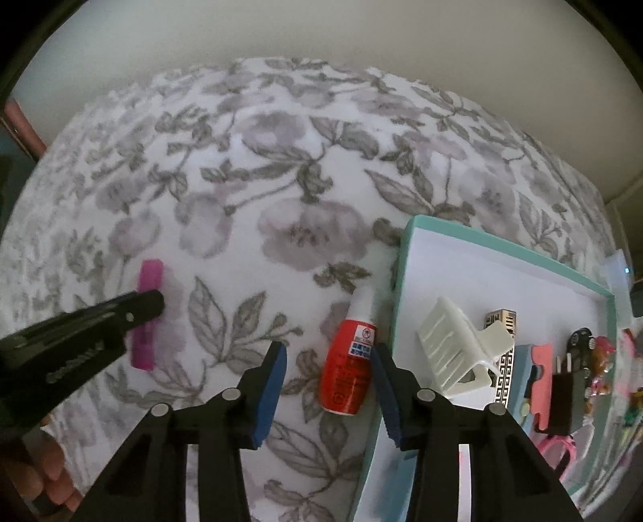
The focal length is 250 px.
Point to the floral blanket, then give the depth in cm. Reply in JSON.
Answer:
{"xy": [280, 180], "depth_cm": 18.0}

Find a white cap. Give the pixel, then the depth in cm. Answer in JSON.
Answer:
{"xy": [362, 305], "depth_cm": 14.1}

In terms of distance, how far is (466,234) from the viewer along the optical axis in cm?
14.4

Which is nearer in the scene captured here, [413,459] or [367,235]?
[413,459]

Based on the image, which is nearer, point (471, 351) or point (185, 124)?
point (471, 351)

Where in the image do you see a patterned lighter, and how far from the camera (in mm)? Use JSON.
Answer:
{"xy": [504, 352], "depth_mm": 112}

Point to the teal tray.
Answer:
[402,249]

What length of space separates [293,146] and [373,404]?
20.7 cm

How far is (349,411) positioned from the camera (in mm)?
123

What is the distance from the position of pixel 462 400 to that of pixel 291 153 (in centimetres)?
21.8

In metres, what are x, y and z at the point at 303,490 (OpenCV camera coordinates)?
(-0.015, 0.136, 0.120)

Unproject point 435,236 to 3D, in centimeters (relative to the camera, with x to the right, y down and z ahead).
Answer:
(7.3, -3.1, 15.3)

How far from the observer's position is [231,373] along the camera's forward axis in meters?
0.141

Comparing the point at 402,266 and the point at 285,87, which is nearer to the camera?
the point at 402,266

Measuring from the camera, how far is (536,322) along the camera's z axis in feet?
0.497

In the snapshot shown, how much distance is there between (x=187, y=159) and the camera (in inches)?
7.04

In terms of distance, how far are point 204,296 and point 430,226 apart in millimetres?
156

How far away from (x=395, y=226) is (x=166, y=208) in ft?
0.615

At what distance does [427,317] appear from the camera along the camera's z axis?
0.455ft

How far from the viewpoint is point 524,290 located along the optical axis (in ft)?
0.519

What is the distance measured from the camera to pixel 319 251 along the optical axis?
165mm
